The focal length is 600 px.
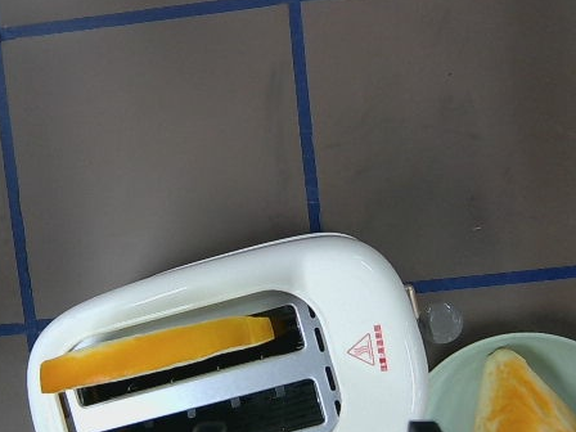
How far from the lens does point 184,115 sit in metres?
0.48

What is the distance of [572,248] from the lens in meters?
0.48

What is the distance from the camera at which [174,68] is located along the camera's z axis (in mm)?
481

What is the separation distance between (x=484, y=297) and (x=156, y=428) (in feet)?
0.91

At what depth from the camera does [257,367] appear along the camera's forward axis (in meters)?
0.32

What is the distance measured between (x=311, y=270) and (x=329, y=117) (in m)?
0.19

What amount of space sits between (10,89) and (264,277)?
301 millimetres

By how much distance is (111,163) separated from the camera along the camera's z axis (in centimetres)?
48.5

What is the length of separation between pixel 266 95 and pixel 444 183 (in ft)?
0.52

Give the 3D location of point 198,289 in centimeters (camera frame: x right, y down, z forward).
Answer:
(-4.9, 4.0, 32.3)

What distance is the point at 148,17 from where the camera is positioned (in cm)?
48.0

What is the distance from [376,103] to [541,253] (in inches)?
7.00

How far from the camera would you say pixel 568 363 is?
1.543 feet

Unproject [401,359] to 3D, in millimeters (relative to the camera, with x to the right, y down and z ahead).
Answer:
(60, 76, 317)

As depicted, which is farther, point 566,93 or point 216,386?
point 566,93

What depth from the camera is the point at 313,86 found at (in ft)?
1.57

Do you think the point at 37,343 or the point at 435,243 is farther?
the point at 435,243

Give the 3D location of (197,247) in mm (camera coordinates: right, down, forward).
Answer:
(-74, 26, 486)

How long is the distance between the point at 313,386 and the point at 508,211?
240 millimetres

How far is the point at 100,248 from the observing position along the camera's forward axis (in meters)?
0.49

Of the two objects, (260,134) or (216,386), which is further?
(260,134)
